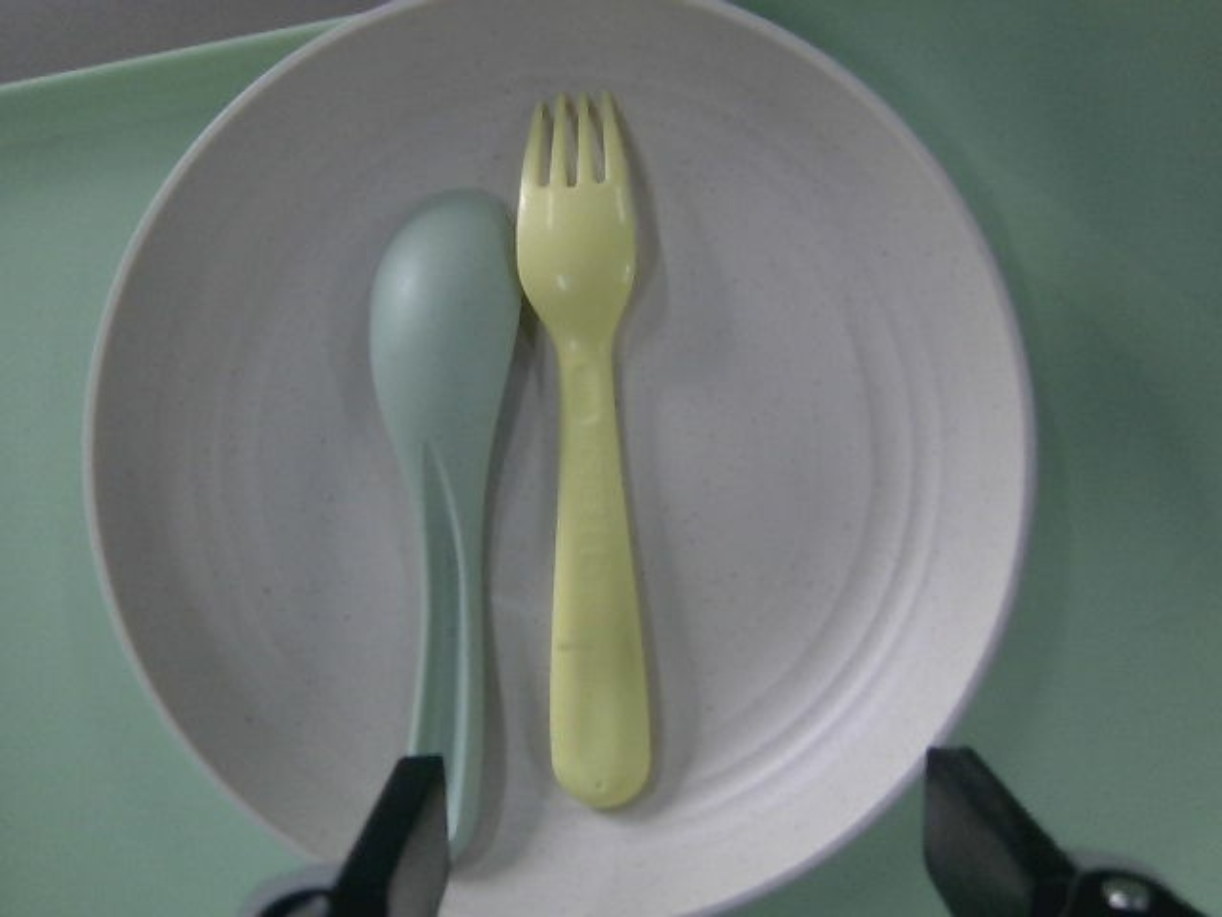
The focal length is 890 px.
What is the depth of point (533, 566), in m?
0.209
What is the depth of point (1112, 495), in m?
0.201
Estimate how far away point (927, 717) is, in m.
0.180
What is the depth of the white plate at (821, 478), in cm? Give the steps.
True size ≈ 20.2 cm
Edge pixels: (90, 458), (1032, 458)
Apparent size = 1032 - 90 = 942 px
Distance = focal length × true size / apparent size = 890 × 20.2 / 942 = 19.1 cm
